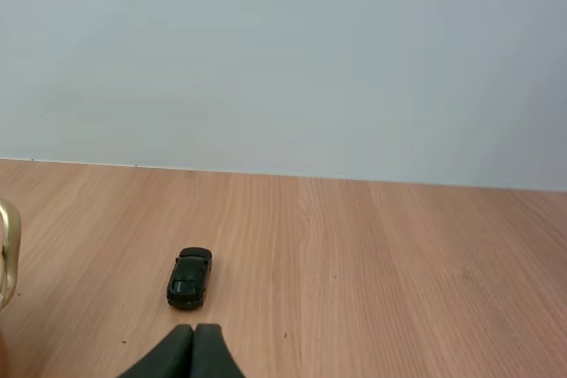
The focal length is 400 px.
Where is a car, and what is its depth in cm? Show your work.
Pixel: (189, 278)
Edge pixels: (171, 274), (207, 282)
Apparent size = sqrt((207 - 171)**2 + (282 - 274)**2) = 37 px
Physical size ~ 2.8 cm
Depth = focal length * physical size / apparent size = 400 * 2.8 / 37 = 30.3 cm
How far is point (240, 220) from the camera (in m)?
0.401
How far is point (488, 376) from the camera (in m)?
0.256
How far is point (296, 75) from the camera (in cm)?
42.2
